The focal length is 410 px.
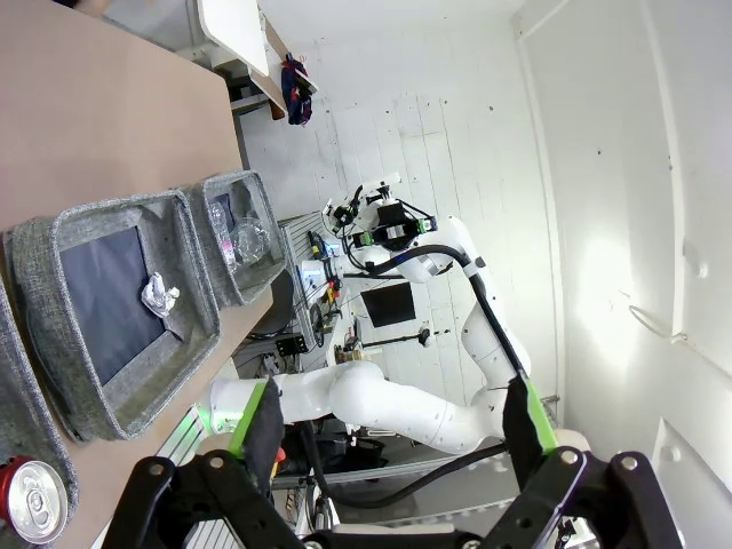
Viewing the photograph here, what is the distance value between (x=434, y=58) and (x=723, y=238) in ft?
8.470

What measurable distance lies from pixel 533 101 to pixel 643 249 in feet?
5.480

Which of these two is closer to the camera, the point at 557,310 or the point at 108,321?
the point at 108,321

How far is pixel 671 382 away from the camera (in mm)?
1854

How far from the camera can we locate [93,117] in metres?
0.426

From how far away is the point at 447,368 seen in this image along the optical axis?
3.708 meters

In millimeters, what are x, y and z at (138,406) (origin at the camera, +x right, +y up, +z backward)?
(-259, -141, -404)

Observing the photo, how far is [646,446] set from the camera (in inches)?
83.83

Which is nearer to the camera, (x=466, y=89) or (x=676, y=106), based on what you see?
(x=676, y=106)

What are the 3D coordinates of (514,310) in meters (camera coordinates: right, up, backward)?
(1.284, -0.258, -3.526)

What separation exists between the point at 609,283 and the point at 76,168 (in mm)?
2904

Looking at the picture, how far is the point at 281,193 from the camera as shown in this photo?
136.83 inches

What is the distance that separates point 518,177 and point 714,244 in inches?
77.97

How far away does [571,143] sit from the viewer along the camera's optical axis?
8.656ft

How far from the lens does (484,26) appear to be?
294.1 cm

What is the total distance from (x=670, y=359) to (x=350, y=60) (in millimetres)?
3167

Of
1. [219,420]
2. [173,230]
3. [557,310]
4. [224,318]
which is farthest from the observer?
[557,310]

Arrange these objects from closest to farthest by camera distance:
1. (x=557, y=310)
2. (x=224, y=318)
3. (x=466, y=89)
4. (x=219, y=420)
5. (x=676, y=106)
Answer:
(x=224, y=318), (x=219, y=420), (x=676, y=106), (x=466, y=89), (x=557, y=310)

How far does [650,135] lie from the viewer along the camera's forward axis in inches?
67.66

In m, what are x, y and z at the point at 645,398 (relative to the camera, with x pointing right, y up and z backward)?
(1.746, -0.740, -2.145)

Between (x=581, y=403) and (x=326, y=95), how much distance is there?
11.114 ft

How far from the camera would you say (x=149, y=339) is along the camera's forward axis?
501mm

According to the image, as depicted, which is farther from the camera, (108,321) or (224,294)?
(224,294)
